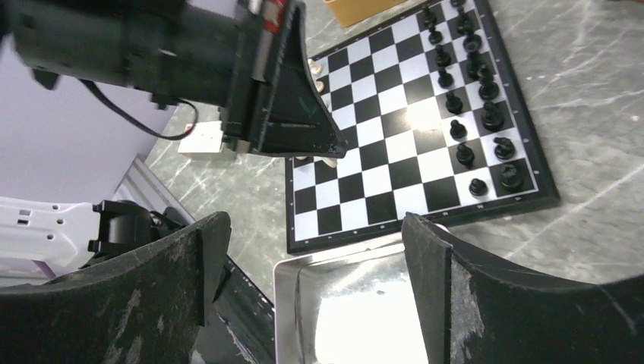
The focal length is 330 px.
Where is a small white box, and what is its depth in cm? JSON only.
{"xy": [202, 147], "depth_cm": 52.3}
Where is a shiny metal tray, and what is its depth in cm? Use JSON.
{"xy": [345, 305], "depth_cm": 35.3}
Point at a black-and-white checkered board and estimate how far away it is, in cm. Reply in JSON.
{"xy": [399, 176], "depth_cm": 35.2}
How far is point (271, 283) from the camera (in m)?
0.415
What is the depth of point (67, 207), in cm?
36.5
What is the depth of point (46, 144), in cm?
56.8
